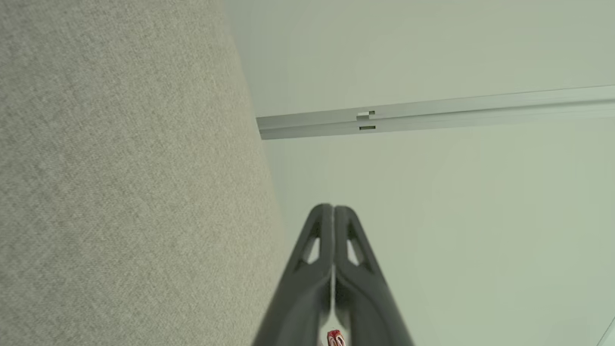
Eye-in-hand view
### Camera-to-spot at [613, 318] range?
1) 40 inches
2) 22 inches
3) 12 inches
1) 40 inches

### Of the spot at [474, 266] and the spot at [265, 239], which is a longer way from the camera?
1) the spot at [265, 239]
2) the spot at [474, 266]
2) the spot at [474, 266]

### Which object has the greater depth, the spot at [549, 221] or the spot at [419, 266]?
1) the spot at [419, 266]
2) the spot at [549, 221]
1) the spot at [419, 266]

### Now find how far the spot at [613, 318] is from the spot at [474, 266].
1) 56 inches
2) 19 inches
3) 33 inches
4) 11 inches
2) 19 inches

